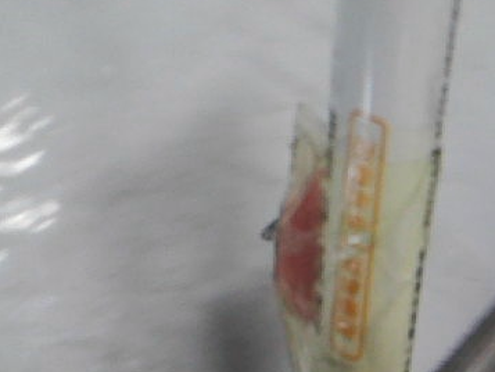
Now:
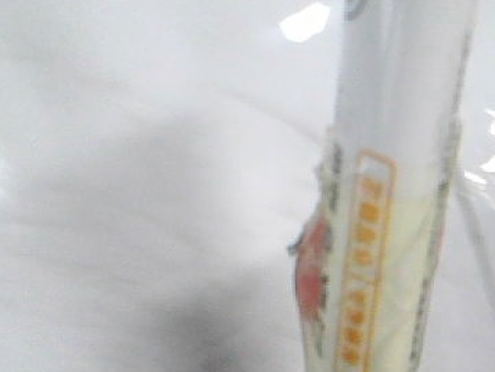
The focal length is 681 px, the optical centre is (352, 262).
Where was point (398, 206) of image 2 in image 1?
moved
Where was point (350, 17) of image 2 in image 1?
moved
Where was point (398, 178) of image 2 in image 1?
moved
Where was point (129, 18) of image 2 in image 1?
out of view
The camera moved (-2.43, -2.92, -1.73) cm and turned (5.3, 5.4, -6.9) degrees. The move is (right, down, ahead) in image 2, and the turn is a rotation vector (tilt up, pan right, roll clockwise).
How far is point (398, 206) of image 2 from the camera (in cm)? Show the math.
In image 1: it moved, so can't triangulate
Depth by eye: about 9.9 cm
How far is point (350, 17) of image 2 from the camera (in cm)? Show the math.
In image 1: it moved, so can't triangulate
Depth by eye: about 9.2 cm
